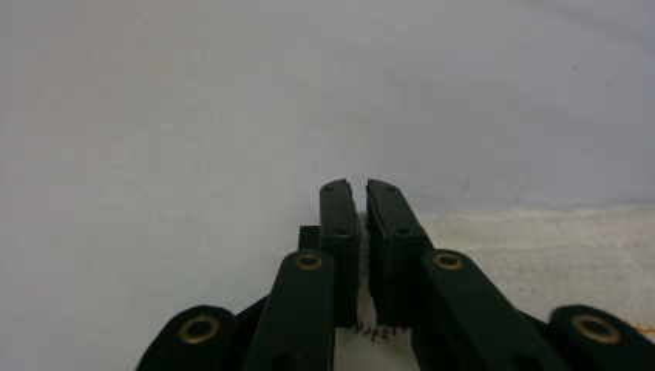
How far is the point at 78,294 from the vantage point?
11.5cm

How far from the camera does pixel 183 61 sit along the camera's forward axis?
0.159m

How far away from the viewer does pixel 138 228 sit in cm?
12.4

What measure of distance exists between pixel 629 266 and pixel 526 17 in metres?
0.131

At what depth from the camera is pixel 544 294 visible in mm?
89

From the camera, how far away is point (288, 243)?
0.397ft

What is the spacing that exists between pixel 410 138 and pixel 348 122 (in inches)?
1.04

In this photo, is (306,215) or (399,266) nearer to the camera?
(399,266)

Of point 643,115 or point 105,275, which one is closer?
point 105,275

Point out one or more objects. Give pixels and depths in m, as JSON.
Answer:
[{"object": "white cloth", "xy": [541, 255], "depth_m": 0.094}]

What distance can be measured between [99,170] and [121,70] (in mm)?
53

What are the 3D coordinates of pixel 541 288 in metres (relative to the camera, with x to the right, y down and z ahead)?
(0.058, 0.028, 0.090)

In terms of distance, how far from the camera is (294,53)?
15.9 cm

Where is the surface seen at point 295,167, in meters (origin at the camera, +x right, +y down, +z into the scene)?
(-0.012, -0.007, 0.134)

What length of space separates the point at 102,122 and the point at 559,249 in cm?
17.7

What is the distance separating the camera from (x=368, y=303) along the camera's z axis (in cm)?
8.7

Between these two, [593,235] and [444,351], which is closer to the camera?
[444,351]

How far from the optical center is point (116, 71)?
15.7 cm
